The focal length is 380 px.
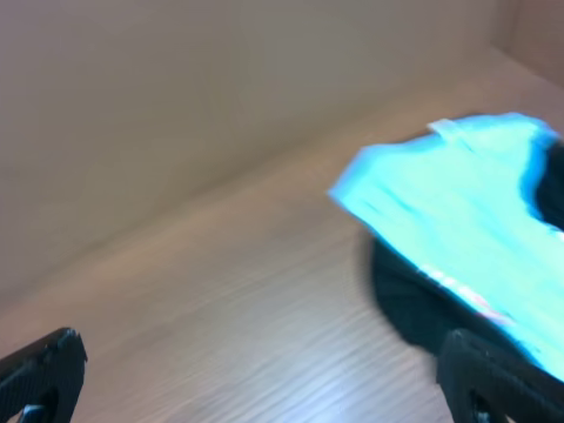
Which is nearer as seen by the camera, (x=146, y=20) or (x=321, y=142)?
(x=146, y=20)

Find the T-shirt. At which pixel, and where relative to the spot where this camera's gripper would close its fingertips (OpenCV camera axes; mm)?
(464,223), offset (207, -21, 337)

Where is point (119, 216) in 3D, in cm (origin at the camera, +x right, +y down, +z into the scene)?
(-22.3, 0.7, 51.0)

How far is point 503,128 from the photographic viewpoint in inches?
19.31

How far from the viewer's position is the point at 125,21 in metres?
0.335

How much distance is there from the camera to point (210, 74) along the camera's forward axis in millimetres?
418

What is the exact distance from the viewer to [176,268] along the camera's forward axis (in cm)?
48.6

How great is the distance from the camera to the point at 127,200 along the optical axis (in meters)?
0.494

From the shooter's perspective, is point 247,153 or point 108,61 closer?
point 108,61

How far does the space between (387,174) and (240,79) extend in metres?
0.214

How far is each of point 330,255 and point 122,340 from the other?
0.884 feet

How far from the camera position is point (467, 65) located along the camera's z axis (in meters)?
0.574

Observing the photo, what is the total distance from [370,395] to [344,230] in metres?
0.182

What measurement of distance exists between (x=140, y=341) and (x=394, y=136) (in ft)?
1.375

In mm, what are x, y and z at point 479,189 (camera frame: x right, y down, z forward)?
(228, -25, 451)

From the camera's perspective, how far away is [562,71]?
509mm

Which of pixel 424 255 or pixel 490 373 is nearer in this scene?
pixel 490 373

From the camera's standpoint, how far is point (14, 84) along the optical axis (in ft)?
1.072
